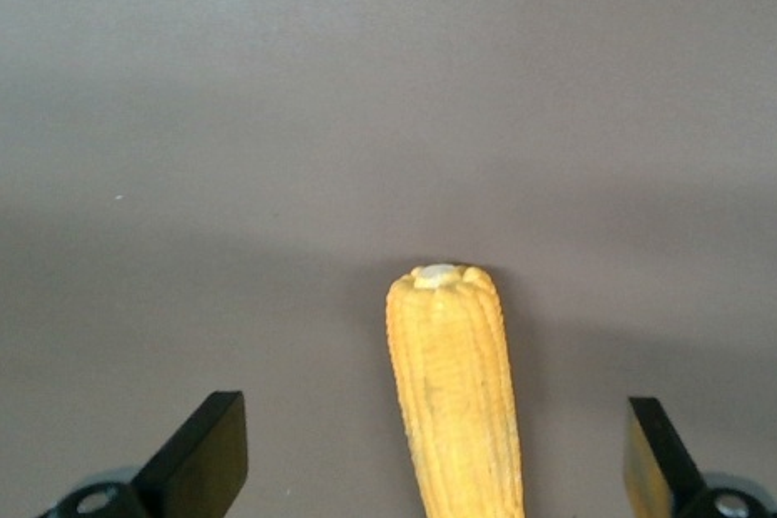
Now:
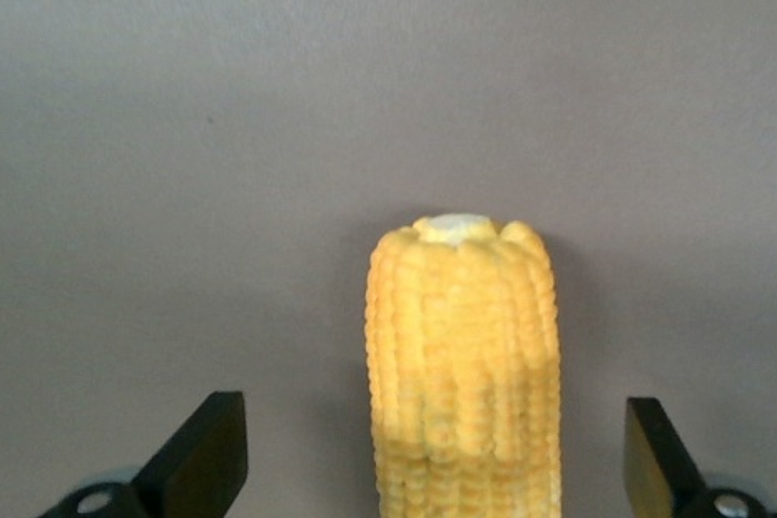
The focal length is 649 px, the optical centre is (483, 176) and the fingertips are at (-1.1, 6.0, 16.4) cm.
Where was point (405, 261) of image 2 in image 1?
[407, 302]
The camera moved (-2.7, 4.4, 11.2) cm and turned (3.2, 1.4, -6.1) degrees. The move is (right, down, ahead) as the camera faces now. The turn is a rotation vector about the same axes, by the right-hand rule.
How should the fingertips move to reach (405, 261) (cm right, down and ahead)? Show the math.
In image 1: (407, 302)
Lens distortion: small
Without the rotation = (407, 302) rotated by (-3.2, -1.4, 6.1) degrees = (375, 331)
Shift in y = 331 - 261 = 70 px
Pixels from centre = 331 - 176 = 155 px
Depth = (focal length * move down - pixels from centre * move ahead) / shift = (649 * 4.4 - 155 * 11.2) / 70 = (2855.6 - 1736) / 70 = 1119.6 / 70 = 16.0 cm
Right of the camera = (x - centre x) * depth / focal length = (405 - 483) * 16.0 / 649 = -1.9 cm
Down from the camera = (y - centre y) * depth / focal length = (261 - 176) * 16.0 / 649 = 2.1 cm
Offset = (right, down, depth) - fingertips = (-1.9, 2.1, 16.0) - (-1.1, 6.0, 16.4) = (-0.8, -3.9, -0.4) cm
Would closing now pinch that exact spot? no
